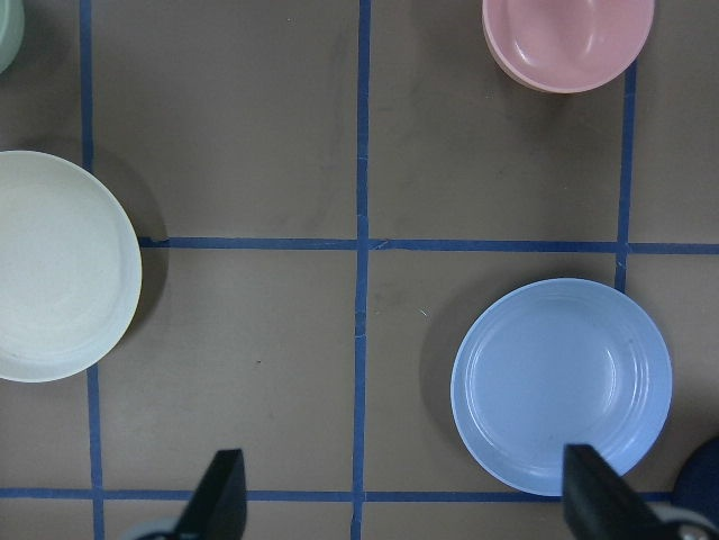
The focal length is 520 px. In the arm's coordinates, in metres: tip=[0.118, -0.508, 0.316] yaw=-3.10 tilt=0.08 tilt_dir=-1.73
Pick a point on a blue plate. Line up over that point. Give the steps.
Blue plate: at (563, 365)
Where the gripper would land: (370, 323)
Offset right in the picture ≈ 0.177 m
Offset up in the picture ≈ -0.044 m
Picture right, in the arm's axes = (cos(yaw), sin(yaw)) = (cos(-3.10), sin(-3.10)) = (-0.999, -0.042)
Picture up, in the arm's axes = (-sin(yaw), cos(yaw)) = (0.042, -0.999)
Move = offset right × picture right + offset up × picture up = 0.177 × (-0.999, -0.042) + (-0.044) × (0.042, -0.999) = (-0.179, 0.037) m
New position = tip + move = (0.118, -0.508) + (-0.179, 0.037) = (-0.061, -0.471) m
Distance to move = √((-0.179)² + 0.037²) = 0.183 m
Lined up to begin with (within 0.02 m)? 0.183 ≥ 0.02, so no
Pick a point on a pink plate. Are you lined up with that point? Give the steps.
Pink plate: at (555, 45)
Where the gripper would land: (370, 323)
Offset right in the picture ≈ 0.166 m
Offset up in the picture ≈ 0.240 m
Picture right, in the arm's axes = (cos(yaw), sin(yaw)) = (cos(-3.10), sin(-3.10)) = (-0.999, -0.042)
Picture up, in the arm's axes = (-sin(yaw), cos(yaw)) = (0.042, -0.999)
Move = offset right × picture right + offset up × picture up = 0.166 × (-0.999, -0.042) + 0.240 × (0.042, -0.999) = (-0.156, -0.247) m
New position = tip + move = (0.118, -0.508) + (-0.156, -0.247) = (-0.038, -0.755) m
Distance to move = √((-0.156)² + (-0.247)²) = 0.292 m
Lined up (within 0.02 m)? 0.292 ≥ 0.02, so no
